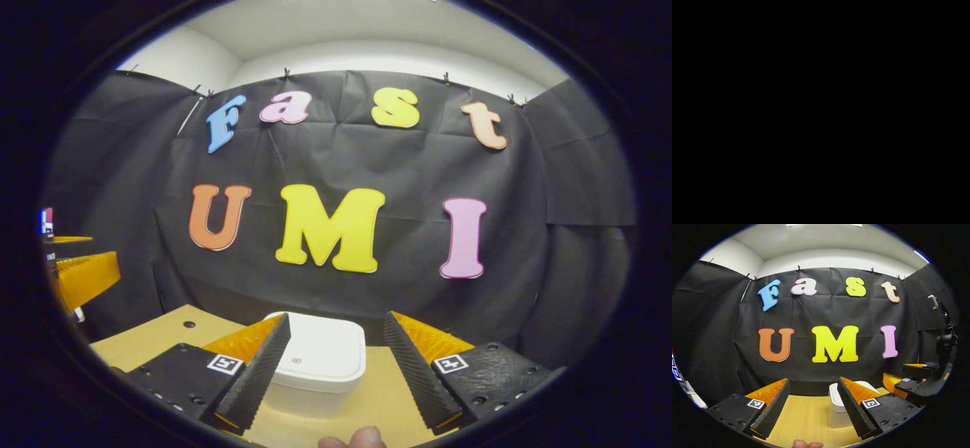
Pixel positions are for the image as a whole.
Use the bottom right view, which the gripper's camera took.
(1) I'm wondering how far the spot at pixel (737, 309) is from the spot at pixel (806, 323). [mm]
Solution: approx 720 millimetres
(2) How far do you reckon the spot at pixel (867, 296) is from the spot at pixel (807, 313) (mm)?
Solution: Best guess: 509 millimetres.
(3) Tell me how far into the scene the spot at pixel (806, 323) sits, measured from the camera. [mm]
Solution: Looks like 671 millimetres.
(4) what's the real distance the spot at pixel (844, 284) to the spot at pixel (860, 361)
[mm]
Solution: About 695 millimetres apart.
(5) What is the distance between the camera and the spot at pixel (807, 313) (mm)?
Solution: It's 684 millimetres away.
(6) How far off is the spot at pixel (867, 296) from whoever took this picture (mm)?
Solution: Estimated at 688 millimetres.
